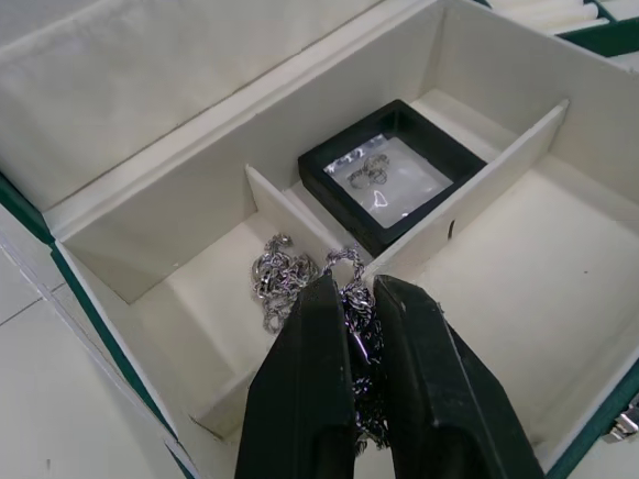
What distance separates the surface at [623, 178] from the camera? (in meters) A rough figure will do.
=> ~0.20 meters
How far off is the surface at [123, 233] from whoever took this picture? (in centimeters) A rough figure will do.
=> ~18 centimeters
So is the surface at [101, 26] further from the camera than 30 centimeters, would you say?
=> No
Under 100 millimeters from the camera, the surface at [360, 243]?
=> No
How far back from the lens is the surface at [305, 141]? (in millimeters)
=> ~216 millimeters
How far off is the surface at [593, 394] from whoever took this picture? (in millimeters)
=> ~121 millimeters
